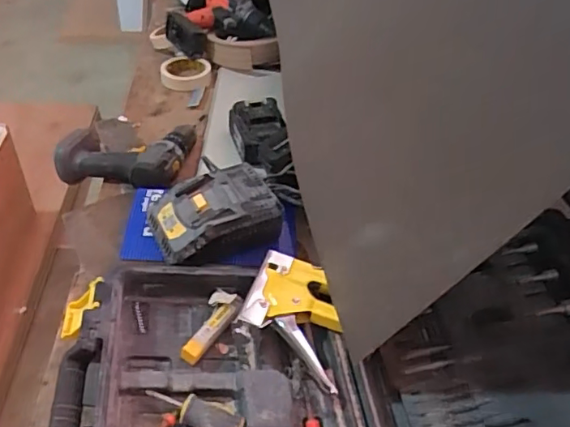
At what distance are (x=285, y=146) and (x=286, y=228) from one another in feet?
0.37

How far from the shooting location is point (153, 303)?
62.7 cm

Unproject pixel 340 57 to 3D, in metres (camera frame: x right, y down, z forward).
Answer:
(0.100, -0.291, 1.054)

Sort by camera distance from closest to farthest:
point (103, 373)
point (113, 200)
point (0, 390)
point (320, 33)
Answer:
1. point (103, 373)
2. point (113, 200)
3. point (320, 33)
4. point (0, 390)

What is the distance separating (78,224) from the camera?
2.459 ft

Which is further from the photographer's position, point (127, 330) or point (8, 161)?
point (8, 161)

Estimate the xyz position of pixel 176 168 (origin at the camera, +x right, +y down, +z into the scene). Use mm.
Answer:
(-164, -67, 822)

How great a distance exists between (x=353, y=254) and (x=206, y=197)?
197mm

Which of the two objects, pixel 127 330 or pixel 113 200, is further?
pixel 113 200

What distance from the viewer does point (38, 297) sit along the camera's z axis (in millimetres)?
1604

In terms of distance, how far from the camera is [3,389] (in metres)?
1.47

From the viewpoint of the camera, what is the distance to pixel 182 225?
2.086 ft

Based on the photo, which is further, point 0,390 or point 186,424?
point 0,390

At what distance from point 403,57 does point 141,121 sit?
0.51 m

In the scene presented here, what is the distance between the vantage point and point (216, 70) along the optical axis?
1065 millimetres

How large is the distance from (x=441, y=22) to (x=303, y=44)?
0.24m

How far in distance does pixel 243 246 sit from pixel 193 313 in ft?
0.32

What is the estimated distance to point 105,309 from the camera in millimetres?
549

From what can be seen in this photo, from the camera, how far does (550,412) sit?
519 mm

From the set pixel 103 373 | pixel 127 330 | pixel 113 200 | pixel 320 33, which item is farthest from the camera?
pixel 320 33

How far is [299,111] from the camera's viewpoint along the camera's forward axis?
1.09 meters

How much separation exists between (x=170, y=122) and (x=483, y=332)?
2.139 ft

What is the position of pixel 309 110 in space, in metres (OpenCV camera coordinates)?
(0.045, -0.199, 1.086)
